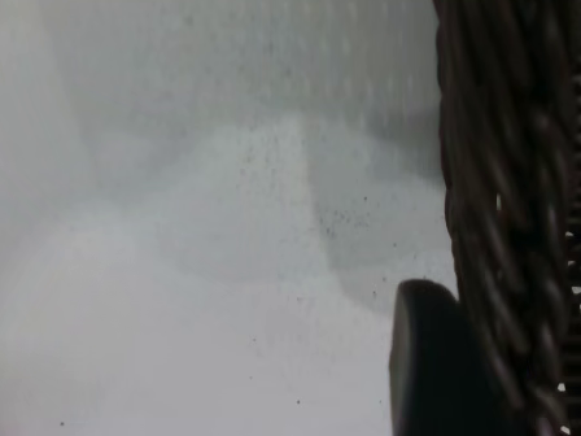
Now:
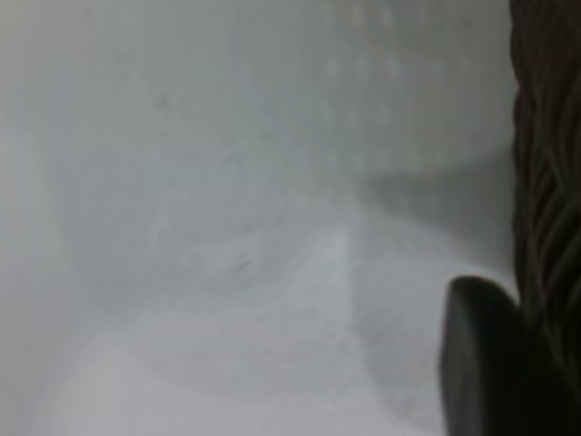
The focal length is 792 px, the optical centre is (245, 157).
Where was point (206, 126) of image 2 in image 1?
[215, 56]
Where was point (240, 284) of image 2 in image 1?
[236, 194]
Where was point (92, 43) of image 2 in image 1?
out of view
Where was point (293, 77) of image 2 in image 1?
[287, 16]
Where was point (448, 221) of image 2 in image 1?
[406, 142]
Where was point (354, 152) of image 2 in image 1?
[334, 82]
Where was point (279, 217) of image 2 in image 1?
[271, 136]
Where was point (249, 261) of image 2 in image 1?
[245, 174]
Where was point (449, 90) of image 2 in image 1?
[410, 31]
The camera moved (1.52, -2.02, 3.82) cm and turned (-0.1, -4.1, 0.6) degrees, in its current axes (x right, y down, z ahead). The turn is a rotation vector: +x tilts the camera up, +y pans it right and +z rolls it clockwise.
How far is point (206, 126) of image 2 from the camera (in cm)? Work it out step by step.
Same point in image 1: (215, 56)
Lens distortion: small
With the camera's turn undone = (215, 56) rotated by (0.1, 4.1, -0.6) degrees = (271, 55)
Disparity in y = 55 - 126 = -71 px
Pixels from centre = 55 - 157 = -102 px
Depth = (focal length * move down - pixels from centre * move ahead) / disparity = (792 * (-2.02) - (-102) * 3.82) / (-71) = (-1599.84 - (-389.64)) / (-71) = -1210.2 / (-71) = 17.0 cm
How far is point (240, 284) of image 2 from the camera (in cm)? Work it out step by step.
Same point in image 1: (236, 194)
Lens distortion: small
With the camera's turn undone = (236, 194) rotated by (0.1, 4.1, -0.6) degrees = (293, 192)
Disparity in y = 192 - 284 = -92 px
Pixels from centre = 192 - 157 = 35 px
Depth = (focal length * move down - pixels from centre * move ahead) / disparity = (792 * (-2.02) - 35 * 3.82) / (-92) = (-1599.84 - 133.7) / (-92) = -1733.54 / (-92) = 18.8 cm
